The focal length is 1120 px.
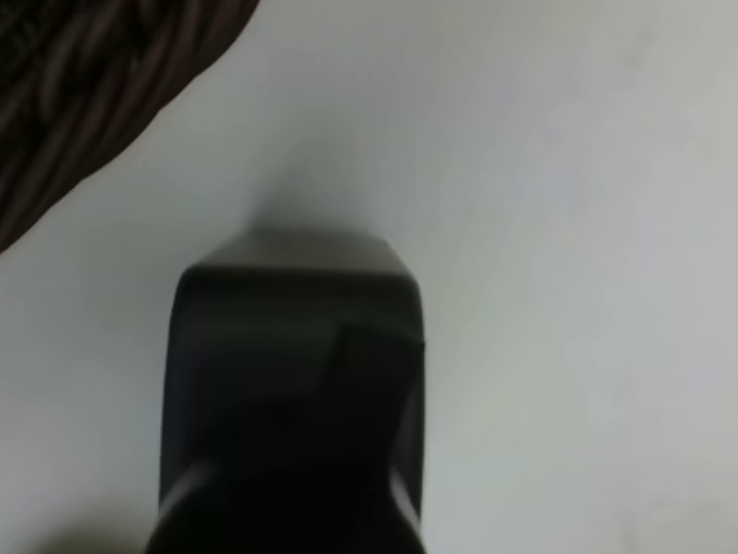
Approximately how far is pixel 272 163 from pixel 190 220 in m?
0.024

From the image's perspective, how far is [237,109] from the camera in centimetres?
26.5

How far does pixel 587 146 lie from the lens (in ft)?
0.866

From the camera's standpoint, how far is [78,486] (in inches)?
10.99

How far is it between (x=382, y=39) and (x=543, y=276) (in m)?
0.066

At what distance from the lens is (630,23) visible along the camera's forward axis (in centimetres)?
26.0

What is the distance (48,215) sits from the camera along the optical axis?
26.9 cm

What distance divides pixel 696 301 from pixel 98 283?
0.142 meters

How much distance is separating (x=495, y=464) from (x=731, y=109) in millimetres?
98

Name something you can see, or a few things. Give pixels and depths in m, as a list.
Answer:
- dark green bottle [292, 506]: 0.134 m

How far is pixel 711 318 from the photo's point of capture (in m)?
0.269

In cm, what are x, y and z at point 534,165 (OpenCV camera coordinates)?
(3.8, -2.6, 26.5)

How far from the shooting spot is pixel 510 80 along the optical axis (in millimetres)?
262

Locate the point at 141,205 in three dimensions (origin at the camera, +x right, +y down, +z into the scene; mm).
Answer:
(-55, -17, 269)

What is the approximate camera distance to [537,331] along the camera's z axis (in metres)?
0.270
